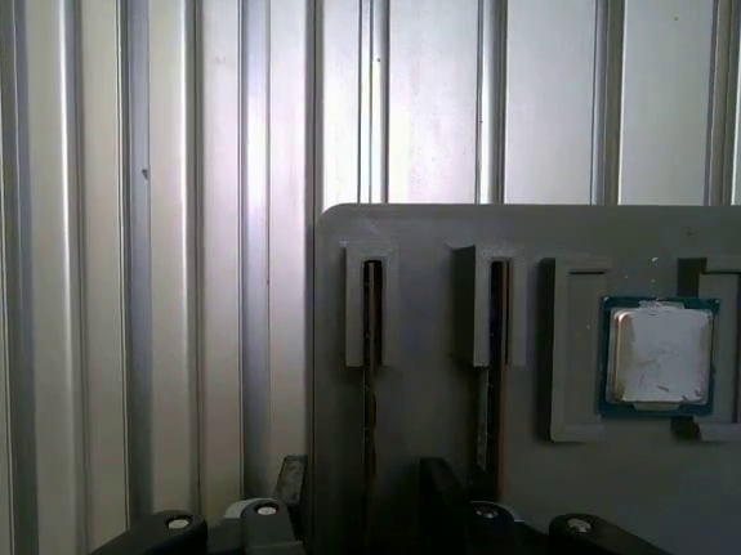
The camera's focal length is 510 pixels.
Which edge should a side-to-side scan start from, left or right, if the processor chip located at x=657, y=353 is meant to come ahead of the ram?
Right.

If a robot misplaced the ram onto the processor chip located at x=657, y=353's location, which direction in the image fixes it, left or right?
Left.

